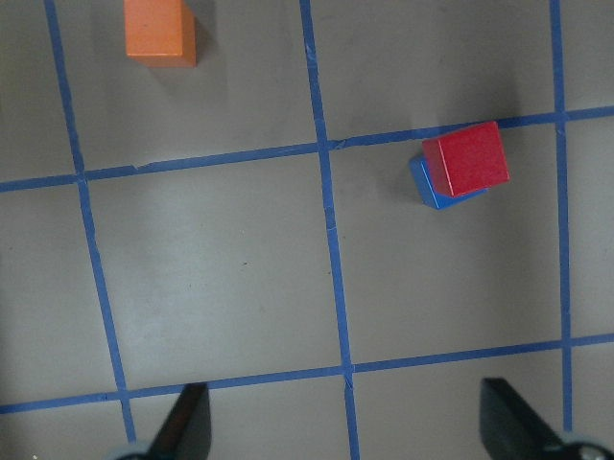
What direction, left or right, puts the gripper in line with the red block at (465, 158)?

Right

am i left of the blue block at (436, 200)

Yes

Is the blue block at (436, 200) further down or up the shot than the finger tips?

Up

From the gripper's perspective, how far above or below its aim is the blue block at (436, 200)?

2.2 inches up

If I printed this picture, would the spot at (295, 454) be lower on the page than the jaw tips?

Yes

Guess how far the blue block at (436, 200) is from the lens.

15.9 inches

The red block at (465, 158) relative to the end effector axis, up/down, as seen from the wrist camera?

3.6 inches up

